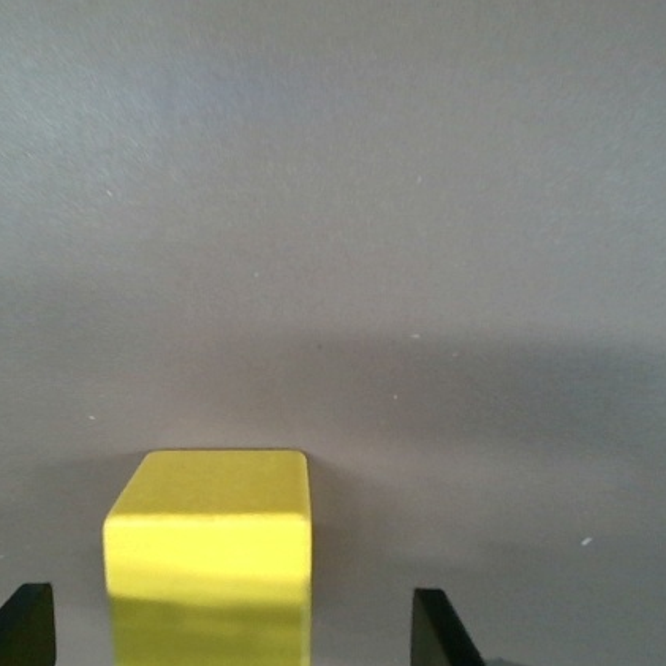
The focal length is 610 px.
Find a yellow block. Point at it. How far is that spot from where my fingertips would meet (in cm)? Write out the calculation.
Where the fingertips would meet: at (238, 603), depth ~ 16.4 cm
Yellow block: at (211, 592), depth ~ 14.8 cm
Forward = object depth - fingertip depth = 14.8 - 16.4 = -1.6 cm
Right of the fingertips ~ -0.6 cm
Down from the fingertips ~ -0.9 cm
Total distance = sqrt(forward**2 + right**2 + down**2) = sqrt((-1.6)**2 + (-0.6)**2 + (-0.9)**2) = 1.9 cm
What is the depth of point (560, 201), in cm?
17.1
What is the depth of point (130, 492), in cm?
15.9
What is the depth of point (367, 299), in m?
0.179
